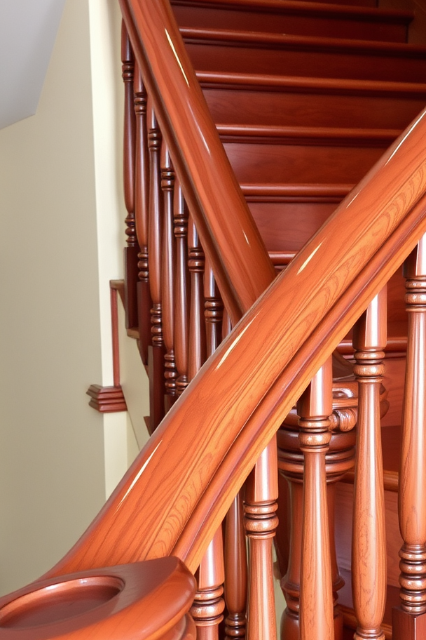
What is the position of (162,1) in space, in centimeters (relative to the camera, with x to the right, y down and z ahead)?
(-10, -64, 181)

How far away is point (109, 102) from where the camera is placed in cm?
215

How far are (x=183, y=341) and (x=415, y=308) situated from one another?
0.66 metres

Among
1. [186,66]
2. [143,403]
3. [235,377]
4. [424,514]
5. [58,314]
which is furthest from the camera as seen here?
[58,314]

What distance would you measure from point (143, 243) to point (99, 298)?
0.94ft

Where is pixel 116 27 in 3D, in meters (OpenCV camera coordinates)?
(-0.23, -0.69, 2.15)

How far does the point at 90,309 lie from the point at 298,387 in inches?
55.6

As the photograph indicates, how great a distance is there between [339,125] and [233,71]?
0.37 meters

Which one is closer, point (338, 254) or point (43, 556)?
point (338, 254)

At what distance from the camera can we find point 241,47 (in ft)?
9.54

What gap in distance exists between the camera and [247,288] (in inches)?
50.2

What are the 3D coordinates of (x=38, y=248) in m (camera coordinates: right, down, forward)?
(-0.52, -0.21, 2.64)

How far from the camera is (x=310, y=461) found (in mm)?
948

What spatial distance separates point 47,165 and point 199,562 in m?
1.92

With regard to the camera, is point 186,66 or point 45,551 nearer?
point 186,66

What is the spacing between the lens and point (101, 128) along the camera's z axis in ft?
7.03

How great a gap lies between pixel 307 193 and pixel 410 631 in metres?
1.41

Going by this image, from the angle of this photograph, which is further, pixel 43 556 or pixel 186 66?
pixel 43 556

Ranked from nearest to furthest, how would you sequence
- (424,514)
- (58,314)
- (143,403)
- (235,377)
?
(235,377), (424,514), (143,403), (58,314)

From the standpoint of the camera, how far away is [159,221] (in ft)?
6.05

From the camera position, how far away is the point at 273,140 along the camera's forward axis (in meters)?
2.47

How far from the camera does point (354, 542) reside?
39.9 inches

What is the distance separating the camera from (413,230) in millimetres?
1014
